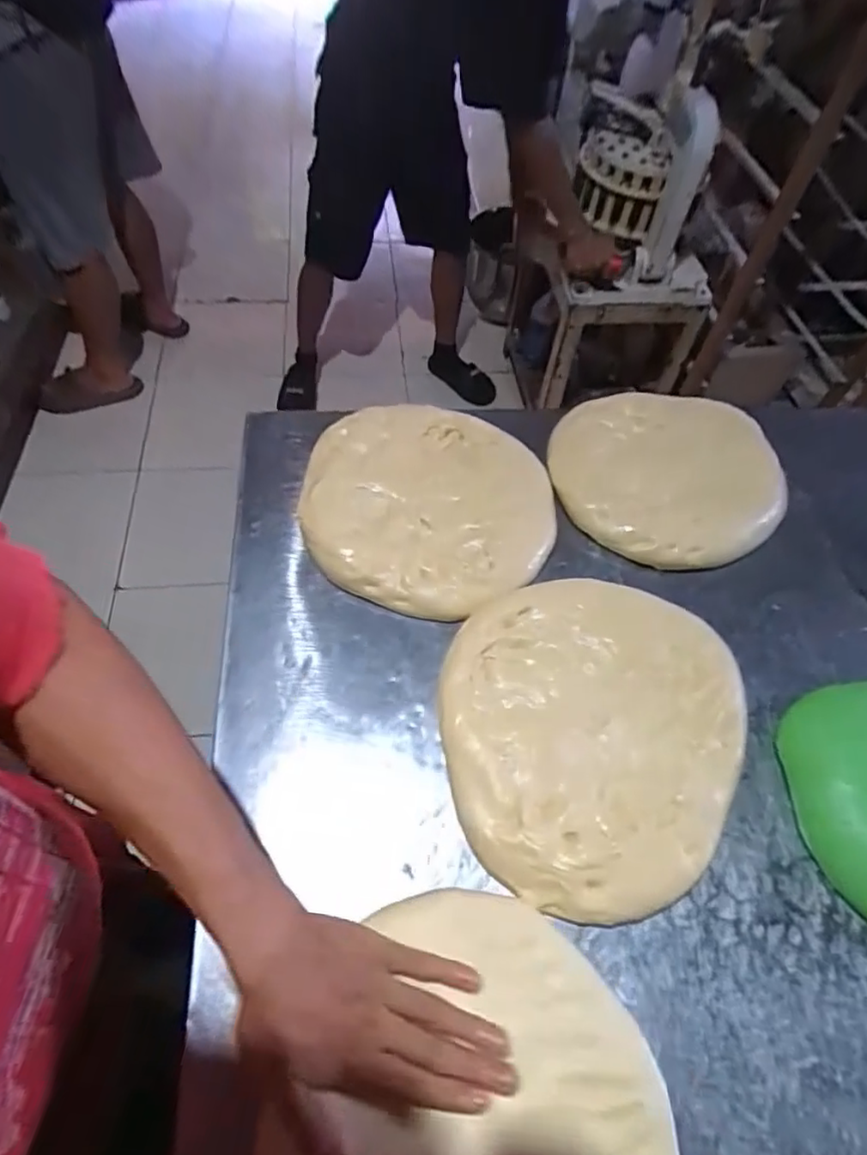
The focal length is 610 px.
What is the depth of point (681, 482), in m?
0.680
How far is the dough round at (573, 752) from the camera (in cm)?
54.2
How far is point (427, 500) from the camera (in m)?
0.649
